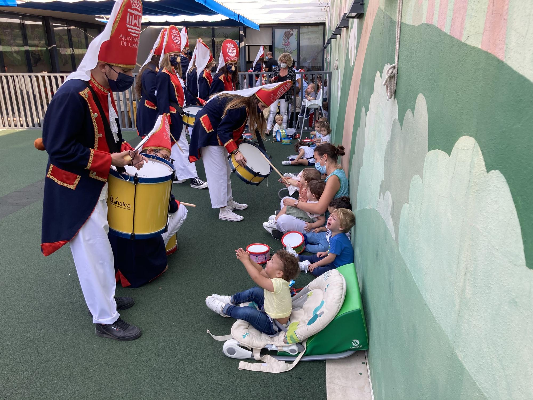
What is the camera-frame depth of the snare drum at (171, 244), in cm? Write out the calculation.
Edge pixels: (175, 233), (167, 255)
True size across the view ≈ 23.7 cm
Size in the image = √((175 − 167)² + (255 − 233)²) = 23 px
Focal length ≈ 410 px
Distance = focal length × true size ÷ size in the image = 410 × 23.7 ÷ 23 = 422.5 cm
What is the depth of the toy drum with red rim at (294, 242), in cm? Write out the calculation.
Edge pixels: (281, 242), (304, 242)
True size across the view ≈ 23.9 cm
Size in the image = 304 − 281 = 23 px
Distance = focal length × true size ÷ size in the image = 410 × 23.9 ÷ 23 = 426.0 cm
